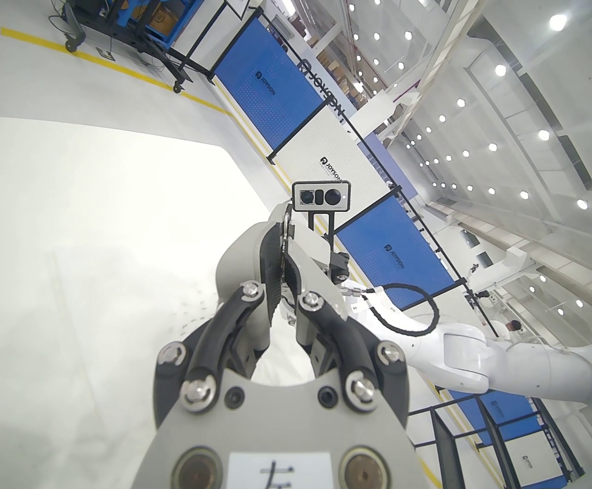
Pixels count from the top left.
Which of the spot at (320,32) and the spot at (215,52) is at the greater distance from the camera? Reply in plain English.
As for the spot at (320,32) and the spot at (215,52), the farther away is the spot at (320,32).
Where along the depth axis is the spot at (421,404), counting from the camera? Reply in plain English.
The spot at (421,404) lies at roughly 8.9 feet from the camera.
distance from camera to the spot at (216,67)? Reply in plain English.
The estimated depth of the spot at (216,67) from the camera is 10.1 feet.
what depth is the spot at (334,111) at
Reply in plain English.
Relative to the camera, the spot at (334,111) sits at a depth of 9.5 feet.
